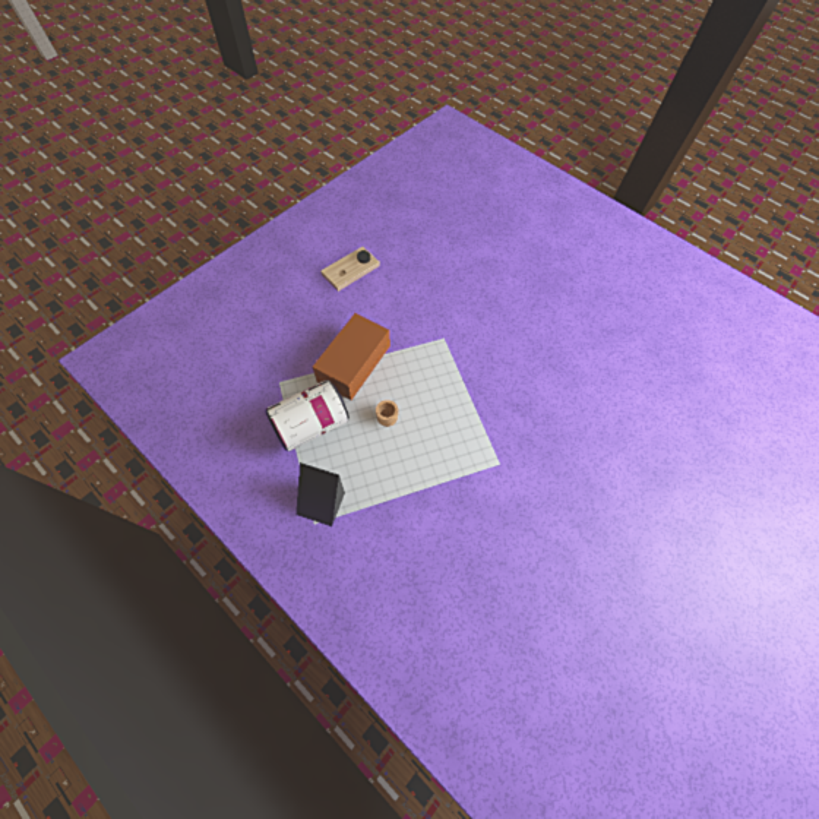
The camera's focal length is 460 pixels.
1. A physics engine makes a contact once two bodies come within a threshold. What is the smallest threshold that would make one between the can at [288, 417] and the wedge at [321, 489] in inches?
2
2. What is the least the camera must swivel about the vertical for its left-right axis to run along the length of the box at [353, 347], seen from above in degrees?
60
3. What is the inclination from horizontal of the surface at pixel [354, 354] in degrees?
0
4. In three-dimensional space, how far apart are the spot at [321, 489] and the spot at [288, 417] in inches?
5
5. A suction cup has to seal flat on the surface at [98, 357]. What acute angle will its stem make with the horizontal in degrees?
90
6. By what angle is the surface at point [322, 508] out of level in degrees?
59
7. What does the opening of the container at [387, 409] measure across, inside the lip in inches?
1
